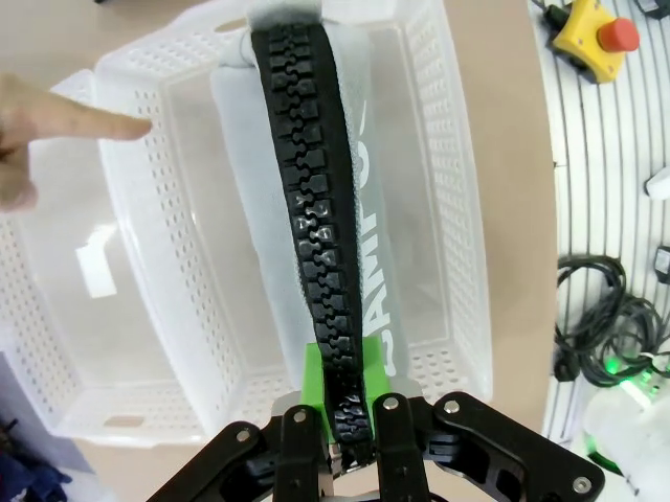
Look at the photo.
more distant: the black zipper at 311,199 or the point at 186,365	The point at 186,365.
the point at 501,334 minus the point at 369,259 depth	15.9 centimeters.
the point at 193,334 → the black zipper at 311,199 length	21.2 centimeters.
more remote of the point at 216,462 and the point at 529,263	The point at 529,263.
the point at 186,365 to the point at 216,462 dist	19.4 centimeters.
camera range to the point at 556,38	32.5 centimeters.
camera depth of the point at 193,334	29.2 centimeters.
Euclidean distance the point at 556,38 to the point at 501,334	33.7 centimeters.
